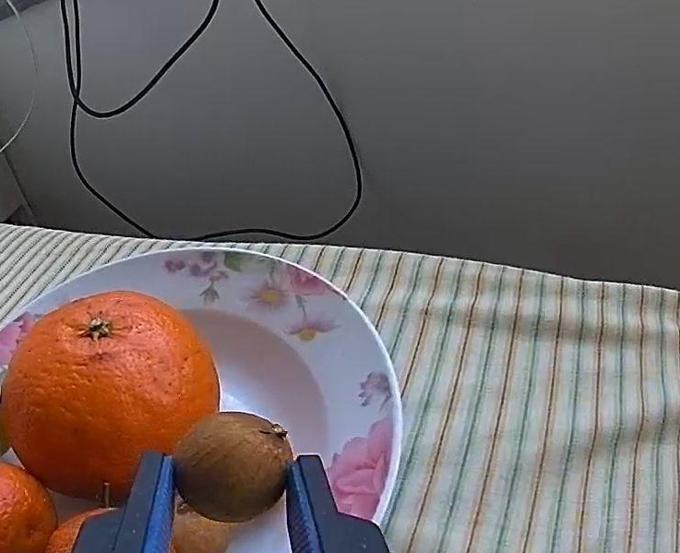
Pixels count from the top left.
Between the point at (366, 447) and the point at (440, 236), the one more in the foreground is the point at (366, 447).
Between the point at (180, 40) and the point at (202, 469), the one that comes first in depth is the point at (202, 469).
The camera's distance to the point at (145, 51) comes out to 44 centimetres.
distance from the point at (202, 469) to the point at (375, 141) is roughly 38 centimetres
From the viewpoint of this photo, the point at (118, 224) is 60 centimetres away.
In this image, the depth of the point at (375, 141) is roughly 45 centimetres.
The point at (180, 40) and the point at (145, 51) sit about 4 centimetres from each other.
